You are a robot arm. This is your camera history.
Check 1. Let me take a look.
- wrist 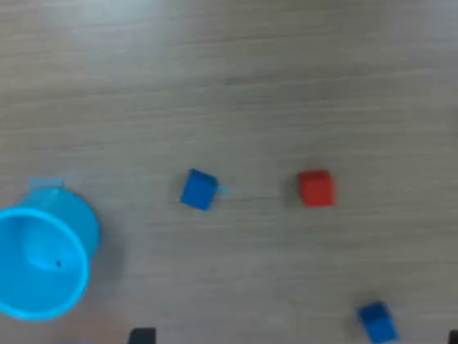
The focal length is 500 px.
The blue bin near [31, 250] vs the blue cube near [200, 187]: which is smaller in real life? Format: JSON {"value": "blue cube"}
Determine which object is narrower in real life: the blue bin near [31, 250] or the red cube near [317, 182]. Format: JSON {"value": "red cube"}
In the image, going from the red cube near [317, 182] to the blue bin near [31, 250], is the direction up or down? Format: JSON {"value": "down"}
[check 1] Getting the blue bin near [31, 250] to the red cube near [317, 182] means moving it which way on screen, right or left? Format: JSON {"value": "right"}
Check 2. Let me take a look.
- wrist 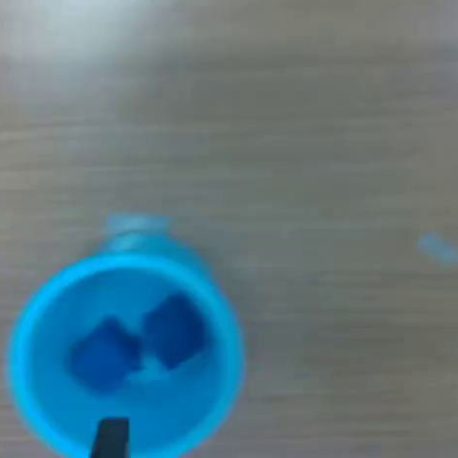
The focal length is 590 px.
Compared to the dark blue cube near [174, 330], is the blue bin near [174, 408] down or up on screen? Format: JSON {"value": "down"}
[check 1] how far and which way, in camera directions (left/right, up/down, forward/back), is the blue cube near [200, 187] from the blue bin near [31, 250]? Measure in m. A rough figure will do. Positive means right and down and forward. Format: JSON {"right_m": 0.16, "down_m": -0.06, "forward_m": -0.04}
